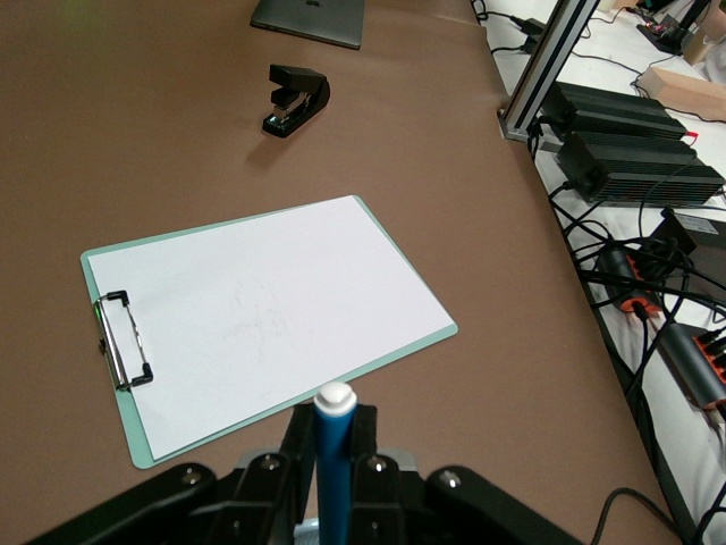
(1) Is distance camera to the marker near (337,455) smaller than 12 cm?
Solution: no
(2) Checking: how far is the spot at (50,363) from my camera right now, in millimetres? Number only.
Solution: 342
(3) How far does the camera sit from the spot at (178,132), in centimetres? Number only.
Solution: 56.5
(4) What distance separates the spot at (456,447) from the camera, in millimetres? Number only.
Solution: 371
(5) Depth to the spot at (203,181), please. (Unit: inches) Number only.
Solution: 20.3
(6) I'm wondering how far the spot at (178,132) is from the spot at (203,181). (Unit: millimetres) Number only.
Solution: 102
